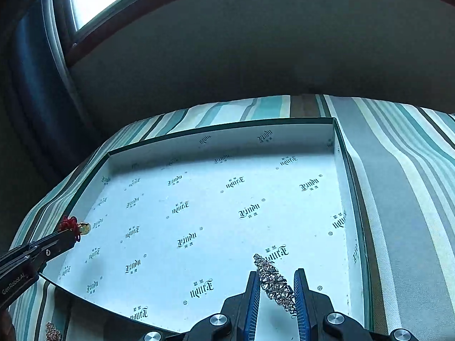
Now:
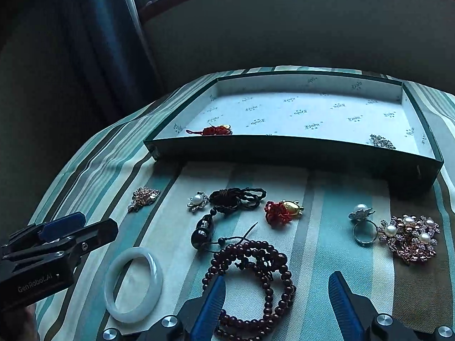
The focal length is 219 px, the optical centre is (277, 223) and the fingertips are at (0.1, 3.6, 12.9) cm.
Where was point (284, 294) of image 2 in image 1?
out of view
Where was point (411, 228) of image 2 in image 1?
out of view
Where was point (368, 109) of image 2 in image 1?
[277, 180]
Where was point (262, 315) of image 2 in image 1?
out of view
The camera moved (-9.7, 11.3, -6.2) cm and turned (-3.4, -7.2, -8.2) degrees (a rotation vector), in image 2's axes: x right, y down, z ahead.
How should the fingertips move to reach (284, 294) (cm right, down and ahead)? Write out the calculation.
Match in image 1: out of view, so can't triangulate
Estimated depth ≈ 12.9 cm
Right of the camera = (x − centre x) × depth / focal length = (284 − 277) × 12.9 / 219 = 0.4 cm
Down from the camera = (y − centre y) × depth / focal length = (294 − 223) × 12.9 / 219 = 4.2 cm
From the fingertips = (right, down, depth) − fingertips = (0.4, 4.2, 12.9) − (0.1, 3.6, 12.9) = (0.3, 0.6, 0.0) cm
Would closing now pinch that exact spot? yes
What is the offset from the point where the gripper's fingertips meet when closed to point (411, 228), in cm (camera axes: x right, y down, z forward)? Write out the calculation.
Match in image 1: out of view, so can't triangulate
Estimated depth ≈ 14.3 cm
Right of the camera ≈ 10.1 cm
Down from the camera ≈ 0.4 cm
From the fingertips = (right, down, depth) − fingertips = (10.1, 0.4, 14.3) − (0.1, 3.6, 12.9) = (10.0, -3.2, 1.4) cm
Would closing now pinch that exact spot? no
